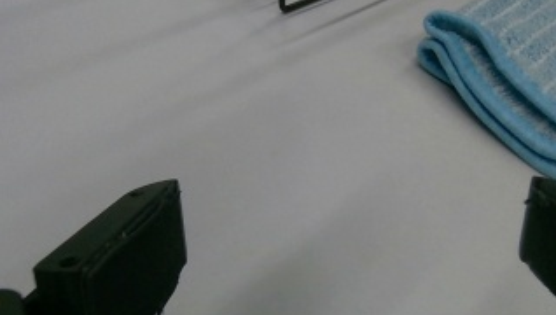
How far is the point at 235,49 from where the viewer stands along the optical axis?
23.2 cm

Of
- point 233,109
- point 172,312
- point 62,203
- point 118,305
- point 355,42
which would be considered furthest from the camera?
point 355,42

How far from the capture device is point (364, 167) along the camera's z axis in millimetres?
182

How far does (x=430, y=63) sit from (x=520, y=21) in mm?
65

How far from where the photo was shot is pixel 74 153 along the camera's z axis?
18.5cm

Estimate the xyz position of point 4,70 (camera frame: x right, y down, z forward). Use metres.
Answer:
(-0.144, -0.046, 0.216)

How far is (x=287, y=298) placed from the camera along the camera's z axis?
0.474 ft

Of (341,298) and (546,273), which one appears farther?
(341,298)

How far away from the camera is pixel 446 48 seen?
201 mm

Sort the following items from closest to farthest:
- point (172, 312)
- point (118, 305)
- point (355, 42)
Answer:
point (118, 305)
point (172, 312)
point (355, 42)

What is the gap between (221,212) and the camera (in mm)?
167

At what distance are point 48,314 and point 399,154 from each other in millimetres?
161

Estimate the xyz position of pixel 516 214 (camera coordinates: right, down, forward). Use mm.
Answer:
(112, 27, 167)

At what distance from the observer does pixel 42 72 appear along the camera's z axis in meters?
0.216

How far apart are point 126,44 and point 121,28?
16mm

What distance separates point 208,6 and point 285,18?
2.03 inches

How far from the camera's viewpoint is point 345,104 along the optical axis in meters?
0.207

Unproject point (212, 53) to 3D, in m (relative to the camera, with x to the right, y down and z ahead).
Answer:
(-0.038, -0.061, 0.230)

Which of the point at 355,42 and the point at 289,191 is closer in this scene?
the point at 289,191

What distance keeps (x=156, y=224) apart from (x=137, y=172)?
0.350ft

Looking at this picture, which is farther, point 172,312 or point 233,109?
point 233,109

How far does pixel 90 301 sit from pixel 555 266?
0.089 meters

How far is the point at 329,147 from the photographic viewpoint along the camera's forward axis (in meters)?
0.189
